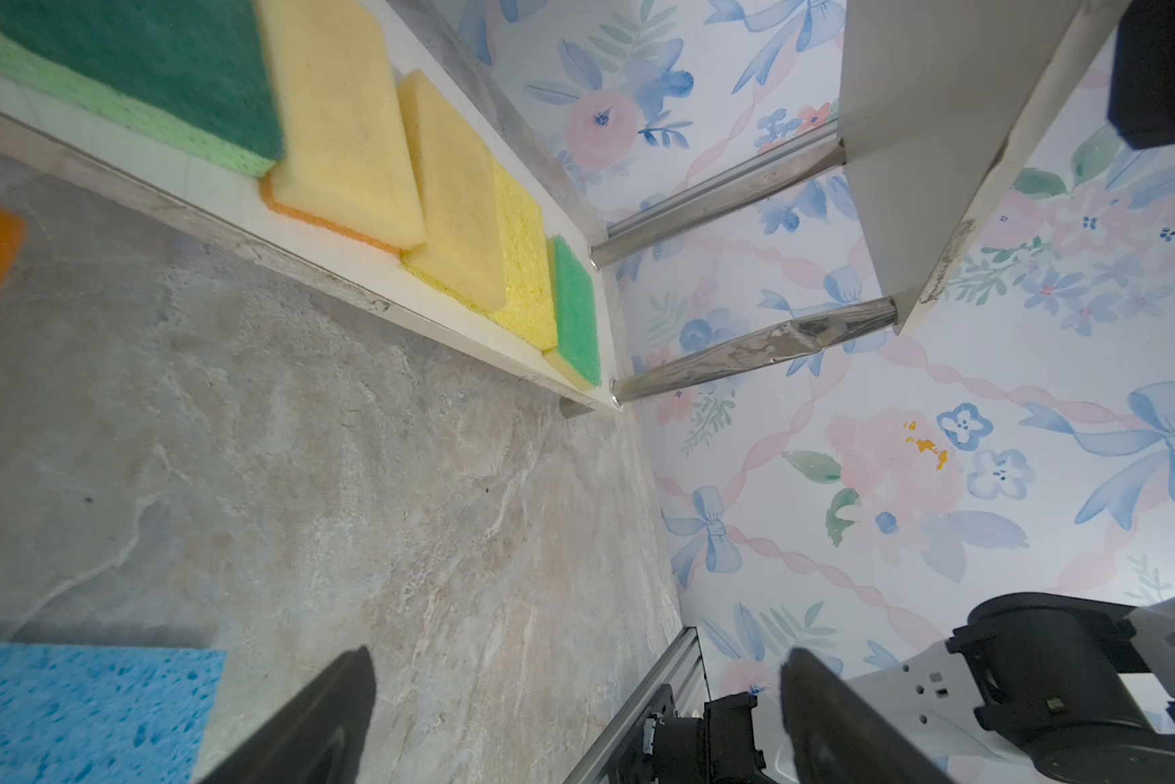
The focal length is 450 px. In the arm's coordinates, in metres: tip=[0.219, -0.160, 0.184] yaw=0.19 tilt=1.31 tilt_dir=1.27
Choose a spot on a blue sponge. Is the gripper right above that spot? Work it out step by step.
Blue sponge: pixel (68, 725)
Going straight down, the gripper lands at: (173, 696)
Error right in the image ≈ -0.025 m
Error up in the image ≈ -0.007 m
Image right, in the arm's axes = (cos(yaw), sin(yaw)) = (cos(0.19), sin(0.19)) = (0.982, 0.189)
Image up, in the arm's axes = (-sin(yaw), cos(yaw)) = (-0.189, 0.982)
Move = error right × image right + error up × image up = -0.025 × (0.982, 0.189) + (-0.007) × (-0.189, 0.982) = (-0.023, -0.012) m
New position = tip + move = (0.219, -0.160) + (-0.023, -0.012) = (0.196, -0.172) m
Distance to move = √((-0.023)² + (-0.012)²) = 0.026 m
Lined up (within 0.02 m)? 0.026 ≥ 0.02, so no
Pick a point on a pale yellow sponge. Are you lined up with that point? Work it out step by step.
Pale yellow sponge: pixel (454, 262)
Going straight down, the gripper lands at: (173, 696)
Error right in the image ≈ 0.025 m
Error up in the image ≈ 0.195 m
Image right, in the arm's axes = (cos(yaw), sin(yaw)) = (cos(0.19), sin(0.19)) = (0.982, 0.189)
Image up, in the arm's axes = (-sin(yaw), cos(yaw)) = (-0.189, 0.982)
Move = error right × image right + error up × image up = 0.025 × (0.982, 0.189) + 0.195 × (-0.189, 0.982) = (-0.012, 0.196) m
New position = tip + move = (0.219, -0.160) + (-0.012, 0.196) = (0.207, 0.036) m
Distance to move = √((-0.012)² + 0.196²) = 0.196 m
Lined up (within 0.02 m)? 0.196 ≥ 0.02, so no
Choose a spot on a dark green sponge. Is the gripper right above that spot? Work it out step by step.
Dark green sponge: pixel (158, 62)
Going straight down, the gripper lands at: (173, 696)
Error right in the image ≈ -0.098 m
Error up in the image ≈ 0.155 m
Image right, in the arm's axes = (cos(yaw), sin(yaw)) = (cos(0.19), sin(0.19)) = (0.982, 0.189)
Image up, in the arm's axes = (-sin(yaw), cos(yaw)) = (-0.189, 0.982)
Move = error right × image right + error up × image up = -0.098 × (0.982, 0.189) + 0.155 × (-0.189, 0.982) = (-0.126, 0.134) m
New position = tip + move = (0.219, -0.160) + (-0.126, 0.134) = (0.093, -0.026) m
Distance to move = √((-0.126)² + 0.134²) = 0.184 m
Lined up (within 0.02 m)? 0.184 ≥ 0.02, so no
